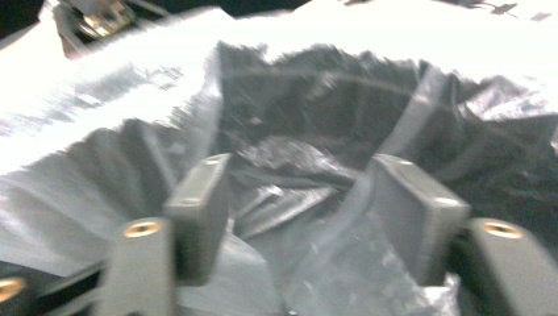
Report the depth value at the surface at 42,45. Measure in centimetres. 23.0 centimetres
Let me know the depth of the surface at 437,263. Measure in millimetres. 67 millimetres
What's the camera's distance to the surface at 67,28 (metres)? 0.223 metres
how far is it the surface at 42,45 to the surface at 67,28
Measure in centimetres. 2.8 centimetres
